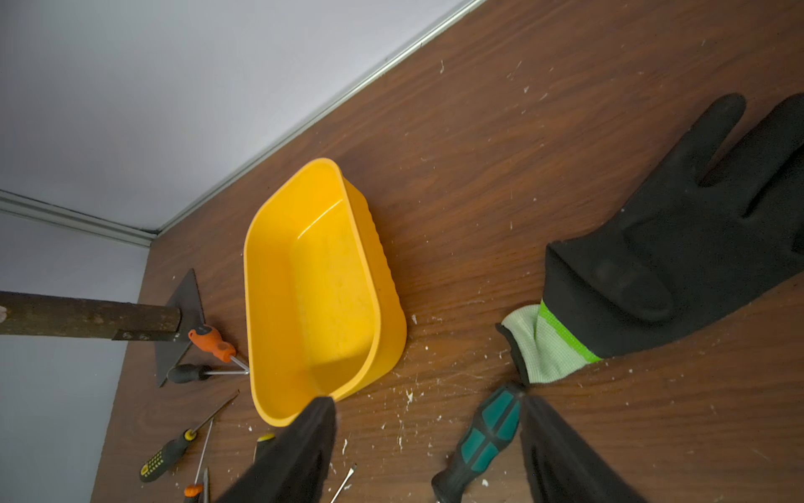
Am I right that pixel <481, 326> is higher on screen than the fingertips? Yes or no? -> Yes.
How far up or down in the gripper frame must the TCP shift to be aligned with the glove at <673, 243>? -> Up 0.4 in.
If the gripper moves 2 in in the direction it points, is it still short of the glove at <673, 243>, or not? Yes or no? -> Yes.
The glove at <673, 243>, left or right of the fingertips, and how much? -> Right 6.5 in.
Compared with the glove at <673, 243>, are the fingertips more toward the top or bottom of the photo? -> Bottom.
